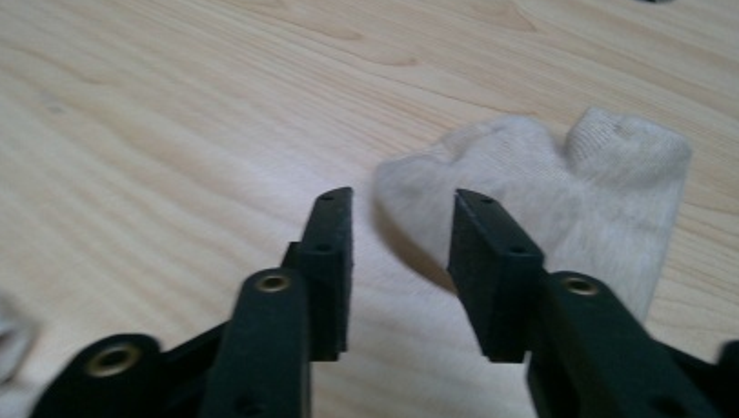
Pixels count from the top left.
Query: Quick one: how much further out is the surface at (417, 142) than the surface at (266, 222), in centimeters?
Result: 2.3cm behind.
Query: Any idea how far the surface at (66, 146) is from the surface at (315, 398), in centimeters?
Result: 14.5cm
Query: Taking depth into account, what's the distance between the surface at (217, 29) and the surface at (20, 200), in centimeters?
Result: Somewhere around 11.7cm.
